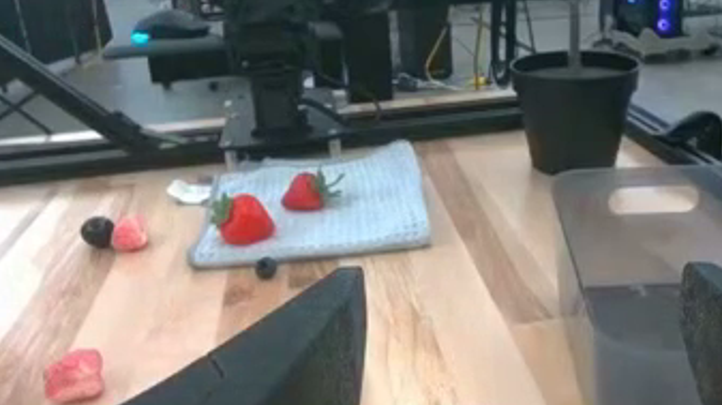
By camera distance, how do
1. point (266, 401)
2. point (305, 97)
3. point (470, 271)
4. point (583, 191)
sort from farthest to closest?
point (305, 97), point (470, 271), point (583, 191), point (266, 401)

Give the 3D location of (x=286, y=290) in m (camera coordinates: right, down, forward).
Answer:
(-0.049, 0.060, 0.492)

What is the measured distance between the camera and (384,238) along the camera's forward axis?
0.53 metres

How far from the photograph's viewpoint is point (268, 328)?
85mm

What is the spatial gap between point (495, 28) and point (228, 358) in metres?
1.56

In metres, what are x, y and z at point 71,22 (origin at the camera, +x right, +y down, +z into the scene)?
(-1.756, -1.113, 4.512)

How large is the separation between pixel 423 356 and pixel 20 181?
0.52m

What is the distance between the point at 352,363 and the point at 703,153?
0.63m

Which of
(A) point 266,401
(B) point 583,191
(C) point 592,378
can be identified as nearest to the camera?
(A) point 266,401

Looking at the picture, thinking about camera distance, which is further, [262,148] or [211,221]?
[262,148]

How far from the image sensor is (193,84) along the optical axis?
3.671ft

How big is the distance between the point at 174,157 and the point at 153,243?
0.19 metres

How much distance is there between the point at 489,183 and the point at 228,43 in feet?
0.97

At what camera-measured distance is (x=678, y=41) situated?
4.32 metres

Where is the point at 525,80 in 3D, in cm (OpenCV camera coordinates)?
(15.0, -11.0, 61.4)

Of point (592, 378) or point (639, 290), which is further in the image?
point (639, 290)

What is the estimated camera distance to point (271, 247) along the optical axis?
0.54 metres

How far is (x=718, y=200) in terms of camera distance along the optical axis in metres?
0.41

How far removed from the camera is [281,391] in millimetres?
74

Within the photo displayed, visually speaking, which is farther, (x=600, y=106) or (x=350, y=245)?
(x=600, y=106)

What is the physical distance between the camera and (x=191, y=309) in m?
0.48

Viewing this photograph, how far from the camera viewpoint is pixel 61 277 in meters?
0.55

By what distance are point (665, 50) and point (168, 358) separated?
4572 mm
